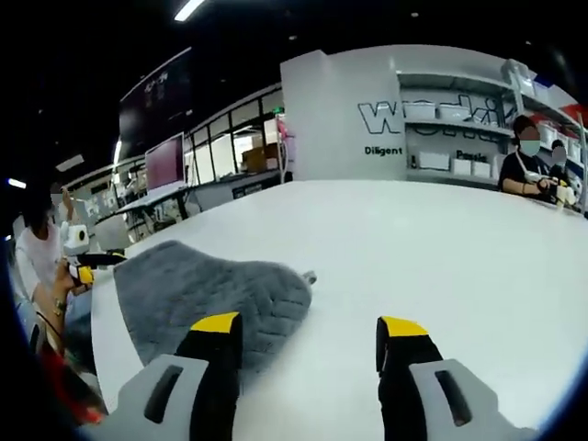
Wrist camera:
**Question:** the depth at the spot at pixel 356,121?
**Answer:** About 228.2 cm from the camera.

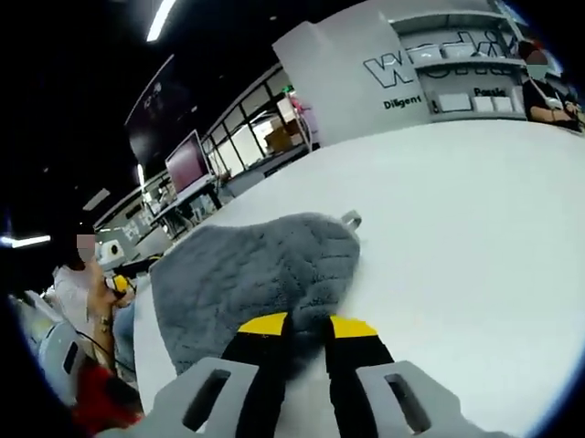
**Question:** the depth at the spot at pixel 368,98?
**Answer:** About 199.9 cm from the camera.

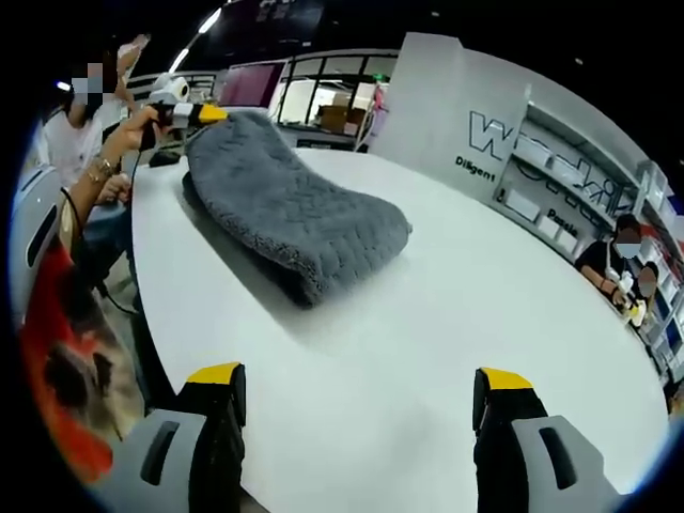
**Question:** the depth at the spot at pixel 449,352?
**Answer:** About 16.9 cm from the camera.

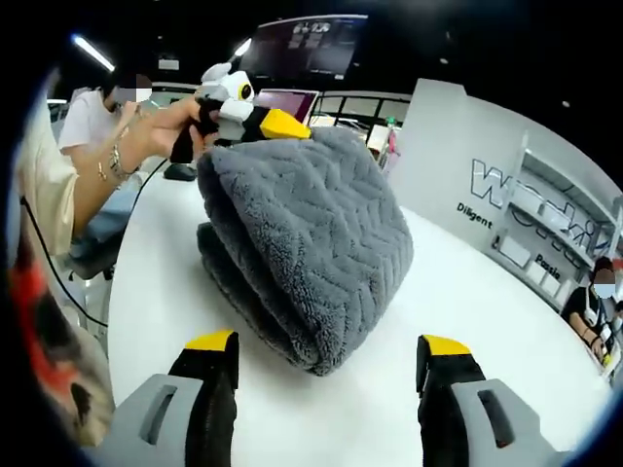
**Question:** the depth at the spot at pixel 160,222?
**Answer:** About 22.3 cm from the camera.

